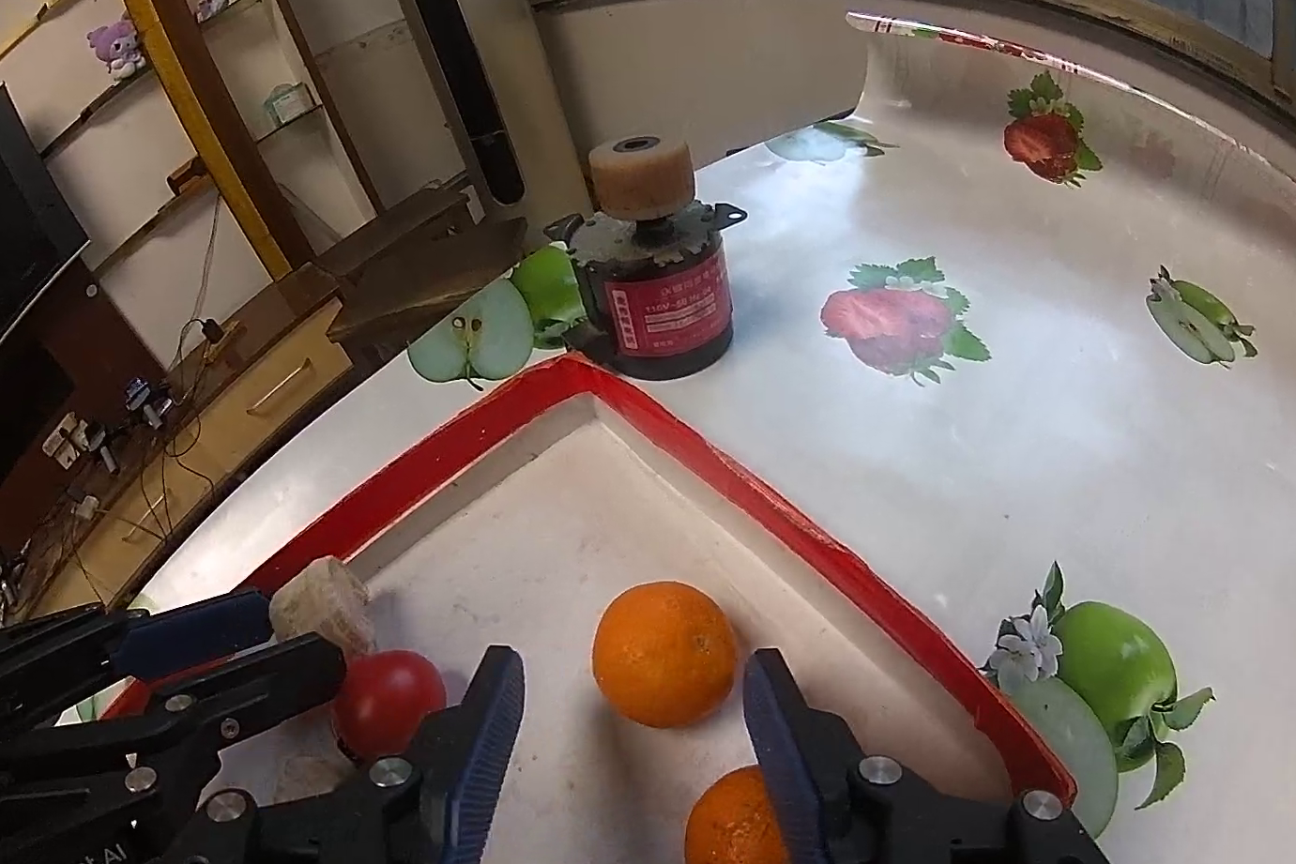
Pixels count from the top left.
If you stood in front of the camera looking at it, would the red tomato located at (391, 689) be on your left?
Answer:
no
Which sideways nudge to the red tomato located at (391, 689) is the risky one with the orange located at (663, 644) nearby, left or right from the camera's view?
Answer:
right
